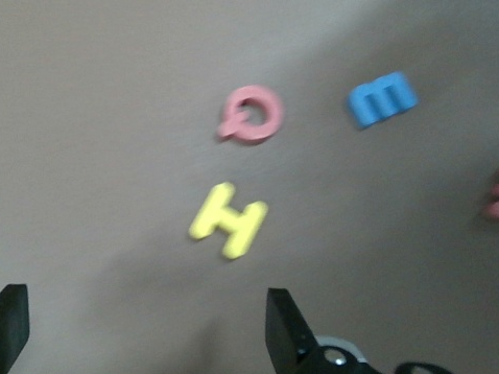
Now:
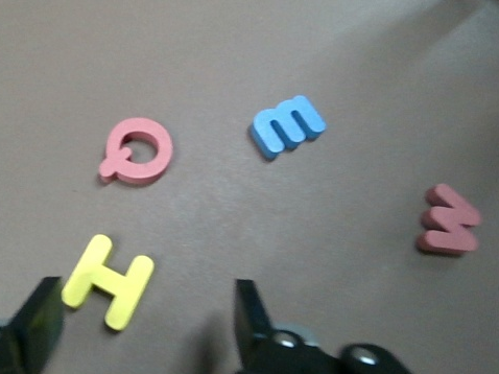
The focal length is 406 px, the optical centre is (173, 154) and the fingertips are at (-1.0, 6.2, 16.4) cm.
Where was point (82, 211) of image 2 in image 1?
[205, 162]
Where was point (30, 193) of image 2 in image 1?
[163, 145]
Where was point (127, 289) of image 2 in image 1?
[242, 227]
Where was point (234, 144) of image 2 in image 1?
[333, 113]
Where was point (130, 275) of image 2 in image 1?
[244, 216]
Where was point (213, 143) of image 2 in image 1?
[315, 111]
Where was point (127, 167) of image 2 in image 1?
[242, 129]
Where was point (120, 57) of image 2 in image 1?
[234, 28]
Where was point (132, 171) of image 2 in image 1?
[245, 133]
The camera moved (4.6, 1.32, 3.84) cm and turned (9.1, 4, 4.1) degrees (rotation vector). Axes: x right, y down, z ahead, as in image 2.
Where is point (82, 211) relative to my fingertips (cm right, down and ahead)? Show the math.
Same point in image 1: (205, 162)
Lens distortion: small
With the camera's turn undone = (205, 162) rotated by (-9.1, -4, -4.1) degrees = (180, 226)
Shift in x = 180 - 82 = 98 px
Pixels from centre = 180 - 173 = 7 px
Depth = (focal length · move right - pixels from centre · move ahead) / shift = (406 · 4.6 - 7 · 3.84) / 98 = (1867.6 - 26.88) / 98 = 1840.72 / 98 = 18.8 cm
Right of the camera = (x - centre x) · depth / focal length = (82 - 173) · 18.8 / 406 = -4.2 cm
Down from the camera = (y - centre y) · depth / focal length = (211 - 154) · 18.8 / 406 = 2.6 cm
From the fingertips = (right, down, depth) - fingertips = (-4.2, 2.6, 18.8) - (-1.0, 6.2, 16.4) = (-3.2, -3.6, 2.4) cm
Between the fingers? no
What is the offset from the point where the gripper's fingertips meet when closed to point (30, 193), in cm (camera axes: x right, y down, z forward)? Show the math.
Same point in image 1: (163, 145)
Lens distortion: small
With the camera's turn undone = (163, 145) rotated by (-9.1, -4, -4.1) degrees = (136, 212)
Shift in x = 136 - 30 = 106 px
Pixels from centre = 136 - 173 = -37 px
Depth = (focal length · move right - pixels from centre · move ahead) / shift = (406 · 4.6 - (-37) · 3.84) / 106 = (1867.6 - (-142.08)) / 106 = 2009.68 / 106 = 19.0 cm
Right of the camera = (x - centre x) · depth / focal length = (30 - 173) · 19.0 / 406 = -6.7 cm
Down from the camera = (y - centre y) · depth / focal length = (193 - 154) · 19.0 / 406 = 1.8 cm
From the fingertips = (right, down, depth) - fingertips = (-6.7, 1.8, 19.0) - (-1.0, 6.2, 16.4) = (-5.7, -4.4, 2.6) cm
Between the fingers? no
